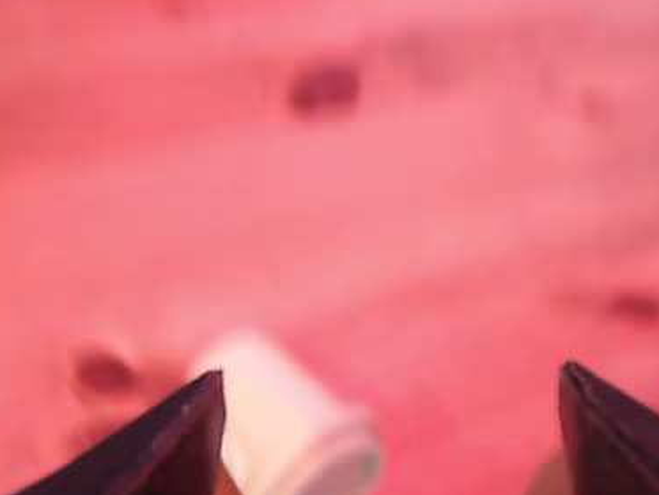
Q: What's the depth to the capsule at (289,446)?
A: 0.160 m
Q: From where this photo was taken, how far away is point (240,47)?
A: 0.282 m
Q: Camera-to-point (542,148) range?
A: 0.280 m
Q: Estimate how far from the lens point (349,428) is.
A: 0.167 m
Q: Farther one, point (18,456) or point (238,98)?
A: Point (238,98)
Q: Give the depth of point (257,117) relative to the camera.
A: 0.262 m
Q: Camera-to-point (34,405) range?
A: 0.190 m
